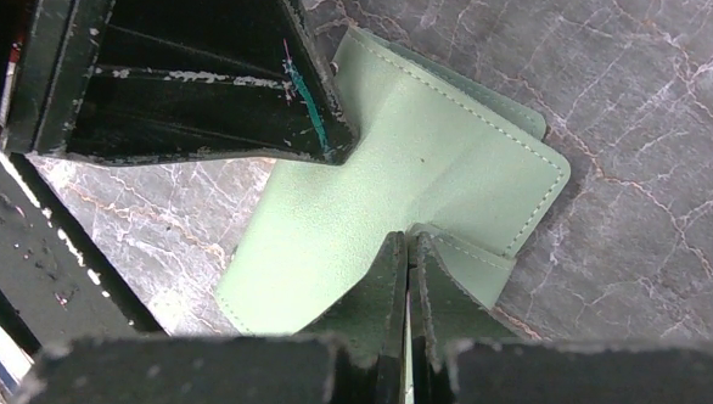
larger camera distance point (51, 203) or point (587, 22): point (51, 203)
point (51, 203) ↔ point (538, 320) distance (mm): 192
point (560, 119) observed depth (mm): 159
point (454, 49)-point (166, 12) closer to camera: point (166, 12)
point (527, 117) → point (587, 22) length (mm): 34
